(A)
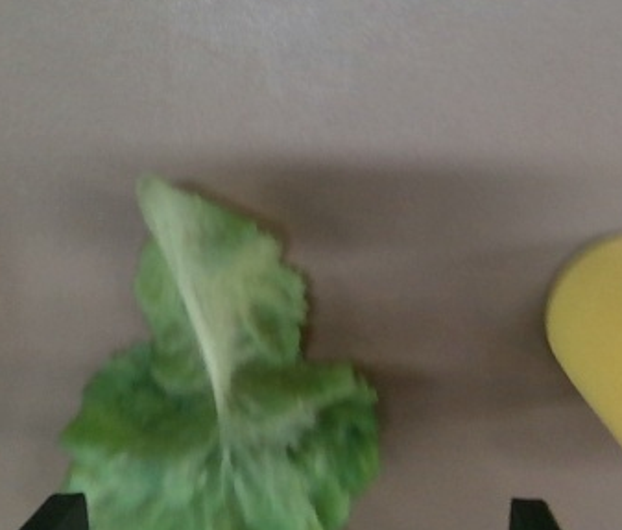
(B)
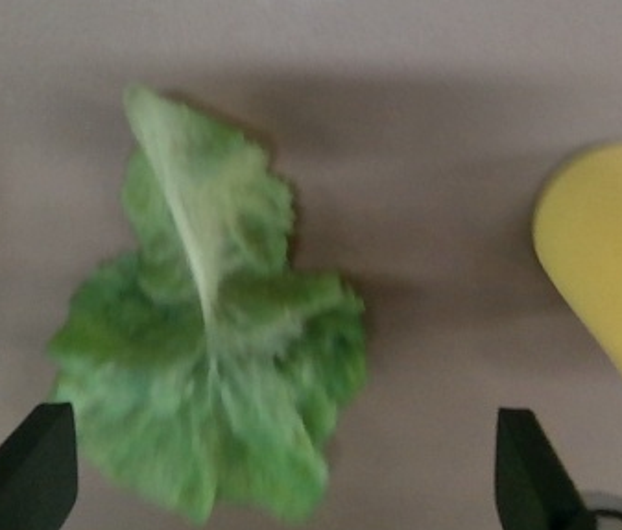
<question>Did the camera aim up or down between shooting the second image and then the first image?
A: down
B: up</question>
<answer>B</answer>
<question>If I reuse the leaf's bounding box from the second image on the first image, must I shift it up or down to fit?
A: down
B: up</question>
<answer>A</answer>
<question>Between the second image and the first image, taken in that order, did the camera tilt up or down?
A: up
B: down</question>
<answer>A</answer>
